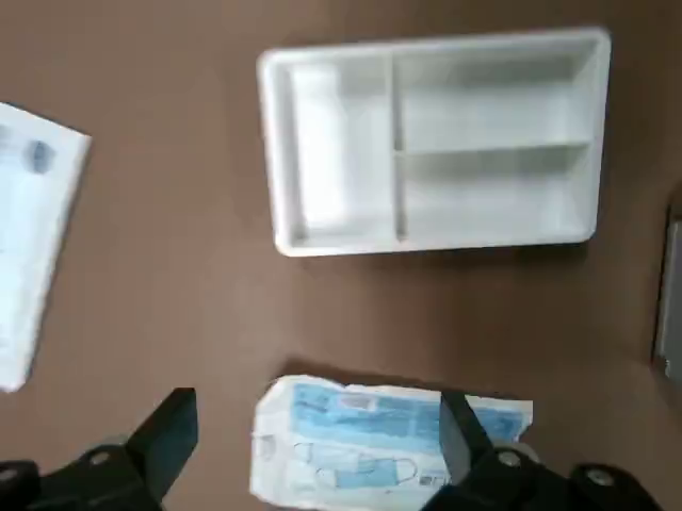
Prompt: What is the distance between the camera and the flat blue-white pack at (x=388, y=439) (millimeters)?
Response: It's 366mm away.

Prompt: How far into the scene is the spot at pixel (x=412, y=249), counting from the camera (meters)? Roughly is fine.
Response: Somewhere near 0.31m.

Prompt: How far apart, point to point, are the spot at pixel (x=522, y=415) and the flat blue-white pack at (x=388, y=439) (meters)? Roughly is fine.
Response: Around 0.12m.

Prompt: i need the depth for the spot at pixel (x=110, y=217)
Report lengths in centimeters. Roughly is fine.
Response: 34cm or so.

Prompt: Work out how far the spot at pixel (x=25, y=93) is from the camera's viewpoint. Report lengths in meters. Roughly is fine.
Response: It's 0.32m away.

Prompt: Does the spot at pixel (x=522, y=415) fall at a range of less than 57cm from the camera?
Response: Yes

